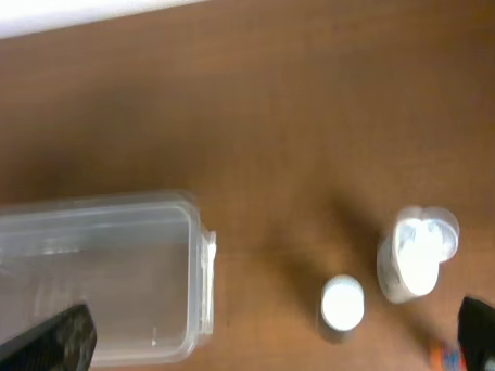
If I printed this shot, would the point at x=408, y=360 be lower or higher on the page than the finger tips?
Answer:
lower
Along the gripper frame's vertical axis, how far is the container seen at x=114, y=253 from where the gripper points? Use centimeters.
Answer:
16.3 centimeters down
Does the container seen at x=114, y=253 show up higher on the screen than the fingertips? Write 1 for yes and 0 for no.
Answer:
1
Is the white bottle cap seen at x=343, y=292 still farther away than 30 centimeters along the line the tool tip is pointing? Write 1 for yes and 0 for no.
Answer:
0
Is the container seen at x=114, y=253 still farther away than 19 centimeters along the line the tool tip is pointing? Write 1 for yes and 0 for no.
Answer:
1
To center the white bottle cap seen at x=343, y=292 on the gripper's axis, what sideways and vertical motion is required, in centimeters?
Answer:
5.9 centimeters right, 10.2 centimeters down
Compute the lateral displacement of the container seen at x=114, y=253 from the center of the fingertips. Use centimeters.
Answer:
17.4 centimeters left
